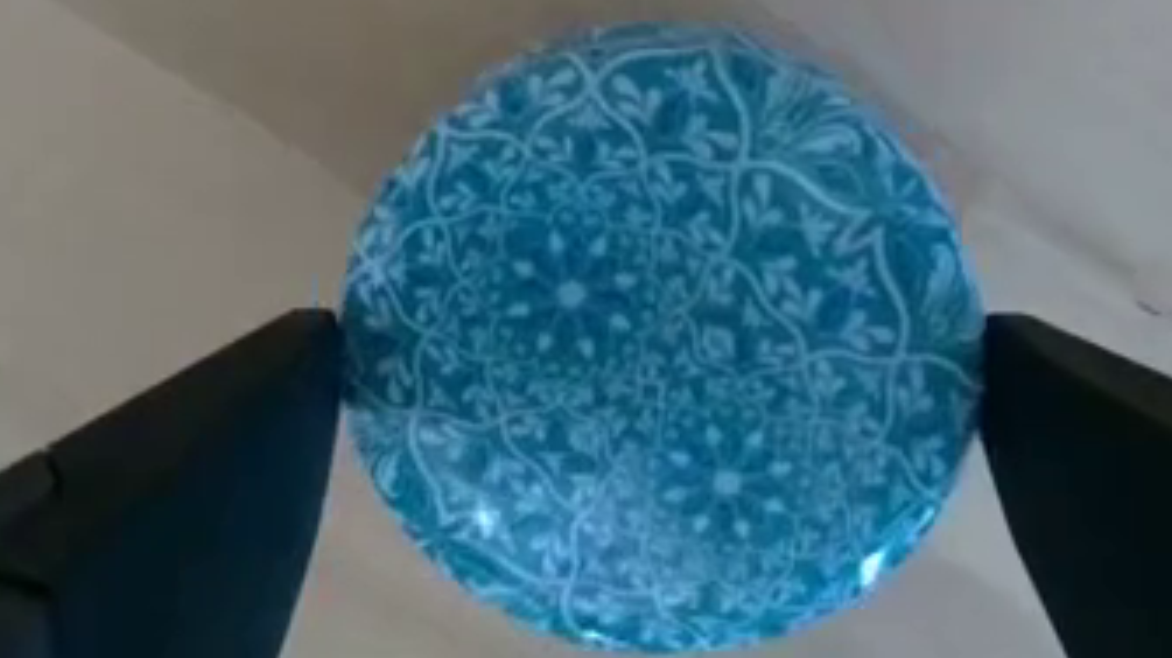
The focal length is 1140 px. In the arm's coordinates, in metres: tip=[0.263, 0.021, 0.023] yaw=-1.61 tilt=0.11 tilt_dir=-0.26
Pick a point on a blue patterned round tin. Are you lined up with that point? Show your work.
Blue patterned round tin: pixel (655, 334)
Spot straight below the gripper: (674, 361)
Gap right in the picture ≈ -0.002 m
Gap up in the picture ≈ 0.004 m
Picture right, in the arm's axes = (cos(yaw), sin(yaw)) = (cos(-1.61), sin(-1.61)) = (-0.039, -0.999)
Picture up, in the arm's axes = (-sin(yaw), cos(yaw)) = (0.999, -0.039)
Move = gap right × picture right + gap up × picture up = -0.002 × (-0.039, -0.999) + 0.004 × (0.999, -0.039) = (0.004, 0.002) m
Goal = tip + move = (0.263, 0.021) + (0.004, 0.002) = (0.267, 0.023) m
Length of the move = √(0.004² + 0.002²) = 0.004 m
Lined up (within 0.02 m)? 0.004 < 0.02, so yes
